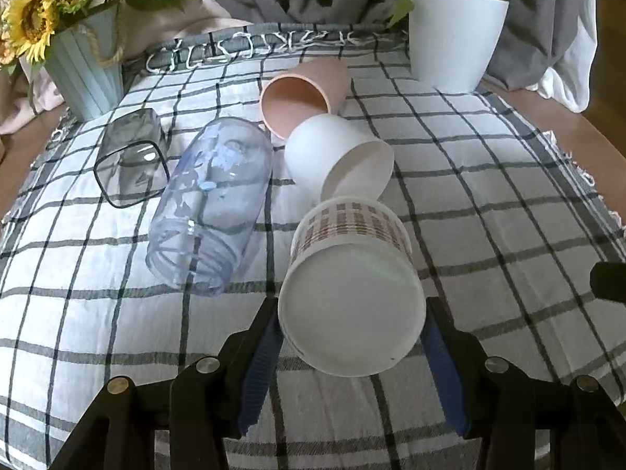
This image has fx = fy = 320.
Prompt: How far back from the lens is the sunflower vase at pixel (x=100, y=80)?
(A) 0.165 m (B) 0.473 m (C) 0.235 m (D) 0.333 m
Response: D

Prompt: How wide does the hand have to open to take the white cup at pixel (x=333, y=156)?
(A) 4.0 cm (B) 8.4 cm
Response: B

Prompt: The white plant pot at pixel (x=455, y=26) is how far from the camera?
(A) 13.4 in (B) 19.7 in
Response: A

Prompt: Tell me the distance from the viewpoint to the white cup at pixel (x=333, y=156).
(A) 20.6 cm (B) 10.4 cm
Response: A

